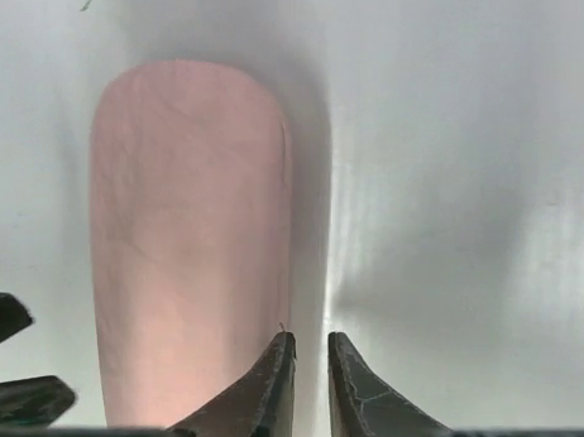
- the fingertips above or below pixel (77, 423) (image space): Above
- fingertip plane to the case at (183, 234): 3cm
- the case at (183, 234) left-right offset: Left: 4cm
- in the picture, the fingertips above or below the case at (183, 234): Below
